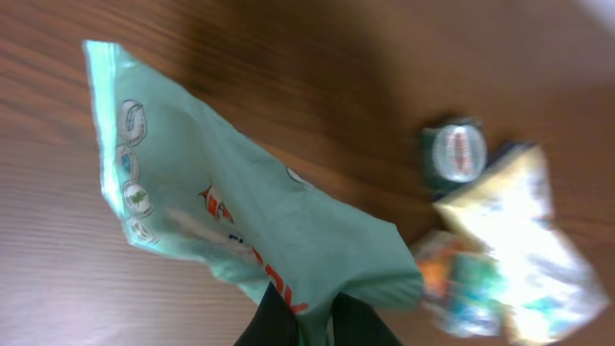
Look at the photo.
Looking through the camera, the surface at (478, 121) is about 14 in away.
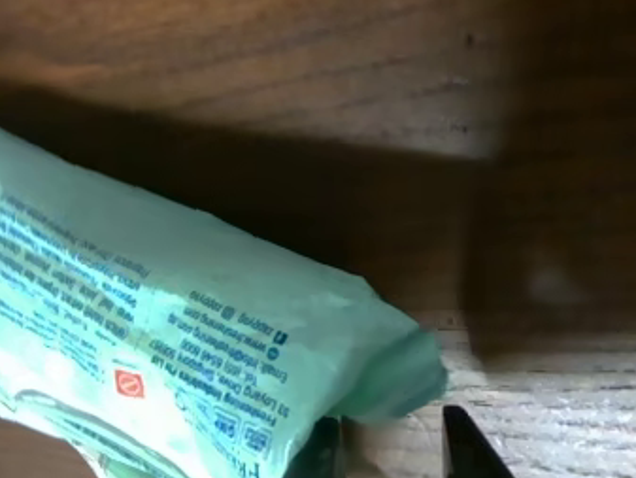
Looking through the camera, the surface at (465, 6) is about 3 in away.
